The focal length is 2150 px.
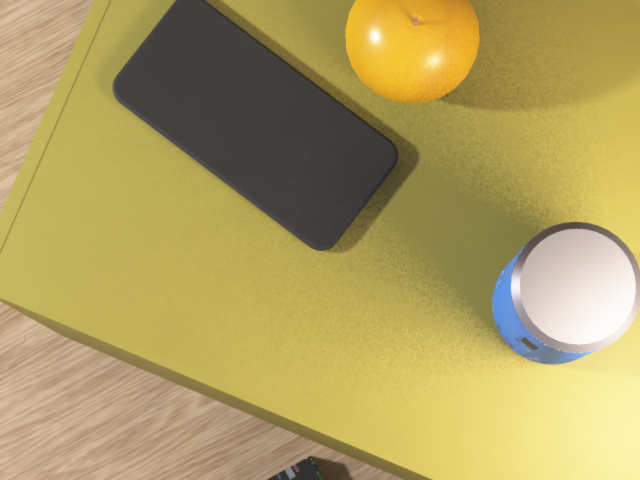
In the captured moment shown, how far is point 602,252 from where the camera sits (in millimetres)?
1075

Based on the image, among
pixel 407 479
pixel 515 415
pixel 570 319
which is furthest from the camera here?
pixel 407 479

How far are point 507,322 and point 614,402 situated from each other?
99 mm

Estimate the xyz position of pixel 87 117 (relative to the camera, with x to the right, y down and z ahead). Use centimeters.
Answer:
(-13.0, -6.9, 120.5)

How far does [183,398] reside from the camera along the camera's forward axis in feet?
5.244

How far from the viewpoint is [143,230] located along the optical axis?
1.199 meters

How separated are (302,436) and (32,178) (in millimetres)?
445

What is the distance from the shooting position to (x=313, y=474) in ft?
5.129

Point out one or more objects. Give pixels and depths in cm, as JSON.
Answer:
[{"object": "phone", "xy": [255, 122], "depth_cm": 119.7}]

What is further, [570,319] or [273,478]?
[273,478]

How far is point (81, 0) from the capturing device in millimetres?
1631

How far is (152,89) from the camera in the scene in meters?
1.199

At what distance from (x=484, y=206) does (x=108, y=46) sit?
9.04 inches

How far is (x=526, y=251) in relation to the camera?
1.077 metres

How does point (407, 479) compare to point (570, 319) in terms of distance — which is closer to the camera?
point (570, 319)

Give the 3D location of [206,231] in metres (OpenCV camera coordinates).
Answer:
(-0.063, -0.005, 1.199)

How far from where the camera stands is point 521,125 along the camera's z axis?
1.206 m

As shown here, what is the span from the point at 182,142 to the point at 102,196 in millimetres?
54
